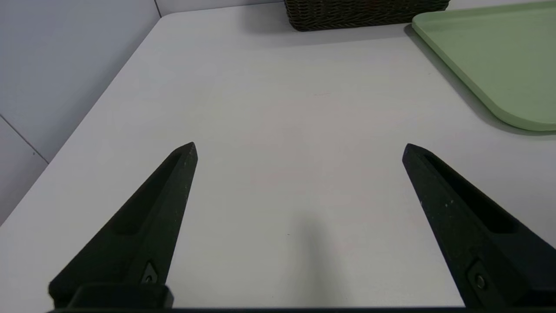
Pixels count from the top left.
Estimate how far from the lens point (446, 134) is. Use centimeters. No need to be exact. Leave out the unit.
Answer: 25
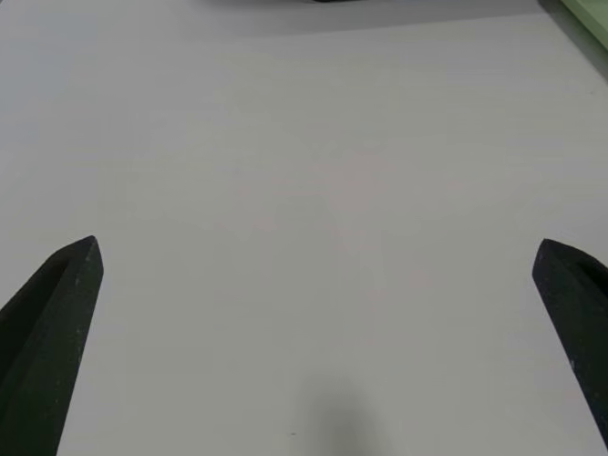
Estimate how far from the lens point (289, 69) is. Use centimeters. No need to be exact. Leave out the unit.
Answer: 38
